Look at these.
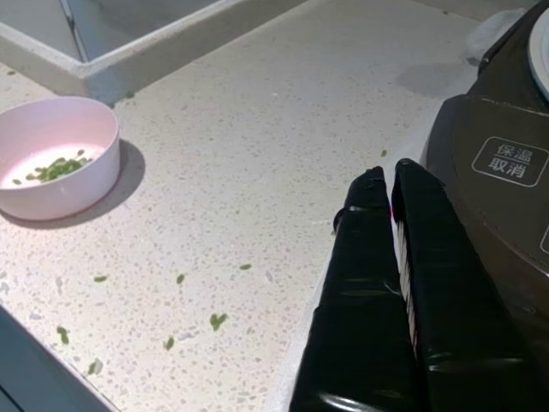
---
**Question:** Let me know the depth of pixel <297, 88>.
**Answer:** approximately 22.4 in

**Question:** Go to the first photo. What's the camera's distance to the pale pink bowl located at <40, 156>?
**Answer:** approximately 20.2 in

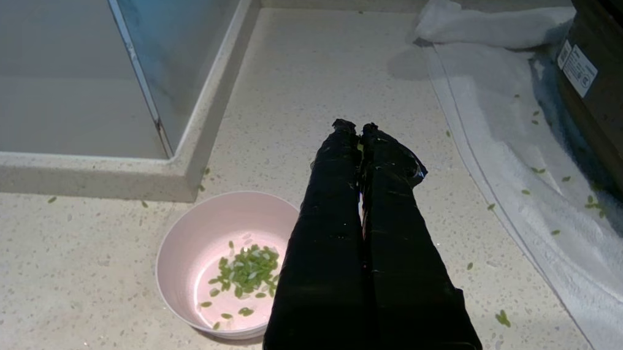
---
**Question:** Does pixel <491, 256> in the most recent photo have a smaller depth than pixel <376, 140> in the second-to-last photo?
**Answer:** yes

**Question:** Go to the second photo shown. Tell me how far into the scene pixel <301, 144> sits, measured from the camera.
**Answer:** approximately 17.3 in

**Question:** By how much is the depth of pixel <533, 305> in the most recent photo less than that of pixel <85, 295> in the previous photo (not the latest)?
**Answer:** 3.4 in

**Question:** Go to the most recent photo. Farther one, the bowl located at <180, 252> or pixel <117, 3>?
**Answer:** the bowl located at <180, 252>

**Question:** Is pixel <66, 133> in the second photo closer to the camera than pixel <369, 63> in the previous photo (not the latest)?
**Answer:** yes

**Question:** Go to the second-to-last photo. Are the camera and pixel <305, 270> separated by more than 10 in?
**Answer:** yes

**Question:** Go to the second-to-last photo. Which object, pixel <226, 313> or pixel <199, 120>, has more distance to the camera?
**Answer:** pixel <199, 120>

